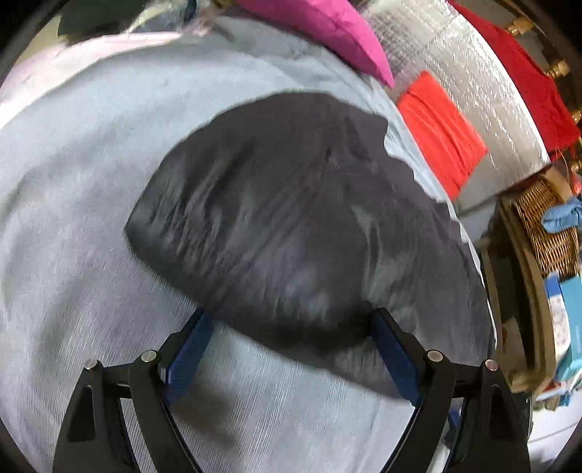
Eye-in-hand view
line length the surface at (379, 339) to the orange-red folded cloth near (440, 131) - 79 cm.
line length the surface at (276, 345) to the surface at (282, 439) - 6 cm.
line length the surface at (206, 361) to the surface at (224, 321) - 2 cm.
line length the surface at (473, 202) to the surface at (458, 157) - 30 cm.
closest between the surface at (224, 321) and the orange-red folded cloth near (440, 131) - The surface at (224, 321).
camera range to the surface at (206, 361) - 9 cm.
